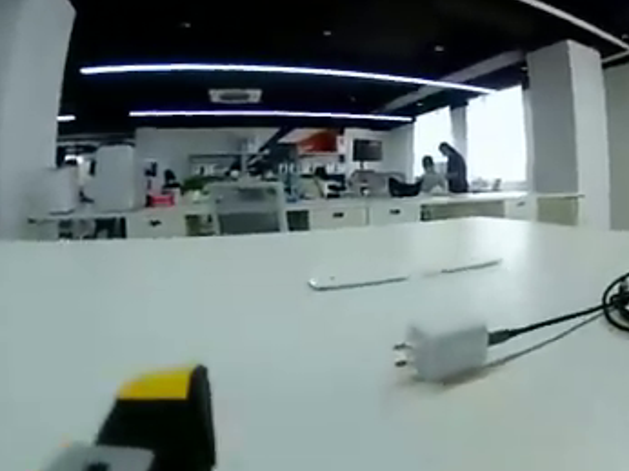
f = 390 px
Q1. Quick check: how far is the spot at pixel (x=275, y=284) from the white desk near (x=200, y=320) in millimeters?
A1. 159

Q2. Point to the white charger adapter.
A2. (x=448, y=351)

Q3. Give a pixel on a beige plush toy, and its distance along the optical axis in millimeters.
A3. Not visible

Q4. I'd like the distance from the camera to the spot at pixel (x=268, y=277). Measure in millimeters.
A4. 559

